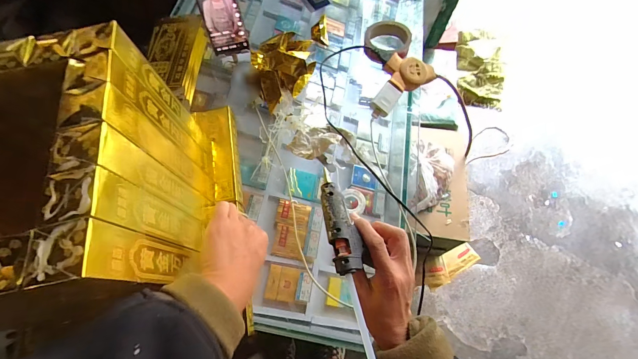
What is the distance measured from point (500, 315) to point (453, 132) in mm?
831

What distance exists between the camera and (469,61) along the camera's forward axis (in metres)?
1.396

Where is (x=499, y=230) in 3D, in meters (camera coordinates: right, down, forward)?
(0.804, 0.225, 1.249)

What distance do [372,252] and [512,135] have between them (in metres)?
1.484

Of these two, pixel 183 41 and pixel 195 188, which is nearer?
pixel 195 188

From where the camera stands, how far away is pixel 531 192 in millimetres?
1291

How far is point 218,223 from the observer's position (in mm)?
316

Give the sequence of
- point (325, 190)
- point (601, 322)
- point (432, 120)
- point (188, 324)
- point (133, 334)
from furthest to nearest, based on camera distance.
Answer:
point (601, 322), point (432, 120), point (325, 190), point (188, 324), point (133, 334)

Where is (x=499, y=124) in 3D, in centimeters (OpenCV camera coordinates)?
(95.9, -29.2, 148.7)

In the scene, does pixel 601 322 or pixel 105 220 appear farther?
pixel 601 322

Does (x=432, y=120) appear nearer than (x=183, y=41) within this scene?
No

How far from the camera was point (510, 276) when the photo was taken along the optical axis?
1.179m

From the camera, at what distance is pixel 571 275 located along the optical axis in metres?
1.161

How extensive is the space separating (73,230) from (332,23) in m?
0.848

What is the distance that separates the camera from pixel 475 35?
137.6cm

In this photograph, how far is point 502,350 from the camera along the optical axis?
107.4cm

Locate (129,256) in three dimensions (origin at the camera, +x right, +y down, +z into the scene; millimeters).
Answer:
(-159, 65, 235)

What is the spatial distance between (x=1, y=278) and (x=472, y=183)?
1.482 meters

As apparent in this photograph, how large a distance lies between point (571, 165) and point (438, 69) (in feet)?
3.236

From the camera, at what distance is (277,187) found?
630 millimetres

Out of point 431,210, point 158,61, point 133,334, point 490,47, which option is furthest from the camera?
point 490,47

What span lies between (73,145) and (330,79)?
2.136 feet

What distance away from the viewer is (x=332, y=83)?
78.5 cm
